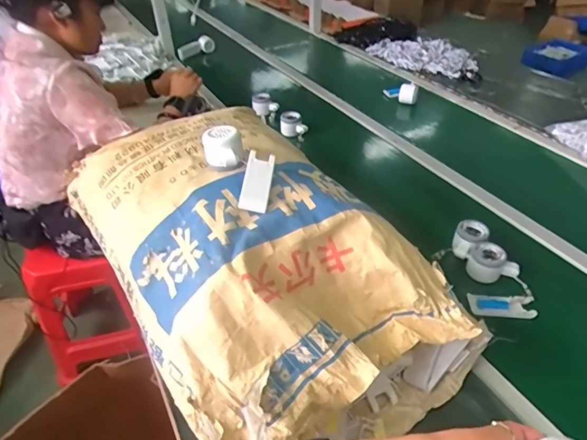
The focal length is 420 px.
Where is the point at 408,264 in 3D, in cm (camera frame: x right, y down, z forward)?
(15.8, 6.1, 57.9)

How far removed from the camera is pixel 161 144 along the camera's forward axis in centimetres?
77.0

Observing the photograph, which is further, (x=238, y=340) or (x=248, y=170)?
(x=248, y=170)

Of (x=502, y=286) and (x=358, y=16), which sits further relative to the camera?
(x=358, y=16)

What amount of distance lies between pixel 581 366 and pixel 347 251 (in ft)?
5.42

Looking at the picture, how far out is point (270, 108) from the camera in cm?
139.4

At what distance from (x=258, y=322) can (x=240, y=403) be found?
0.09 meters

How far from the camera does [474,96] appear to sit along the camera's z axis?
1.54m

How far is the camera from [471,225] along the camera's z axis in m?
0.82

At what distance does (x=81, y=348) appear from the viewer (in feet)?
5.01

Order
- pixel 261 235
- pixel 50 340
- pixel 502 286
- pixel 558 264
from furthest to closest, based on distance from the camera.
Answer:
pixel 558 264
pixel 50 340
pixel 502 286
pixel 261 235

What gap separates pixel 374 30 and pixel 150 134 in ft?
5.50

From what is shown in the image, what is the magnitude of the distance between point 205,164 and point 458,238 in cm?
50.1

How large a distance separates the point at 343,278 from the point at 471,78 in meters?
1.33

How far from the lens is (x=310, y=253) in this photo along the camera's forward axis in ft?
1.88

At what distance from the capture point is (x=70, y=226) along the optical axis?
4.128 ft

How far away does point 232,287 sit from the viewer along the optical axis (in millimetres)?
498

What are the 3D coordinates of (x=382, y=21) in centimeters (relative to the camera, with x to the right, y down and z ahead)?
(46.9, -104.1, 220.0)

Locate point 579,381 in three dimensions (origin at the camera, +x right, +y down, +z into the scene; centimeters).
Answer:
(118.8, 67.0, 174.6)

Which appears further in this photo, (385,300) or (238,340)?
(385,300)

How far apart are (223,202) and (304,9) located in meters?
2.22

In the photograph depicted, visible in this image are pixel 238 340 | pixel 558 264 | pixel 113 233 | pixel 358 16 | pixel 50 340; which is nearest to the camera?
pixel 238 340

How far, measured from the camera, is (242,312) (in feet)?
1.65
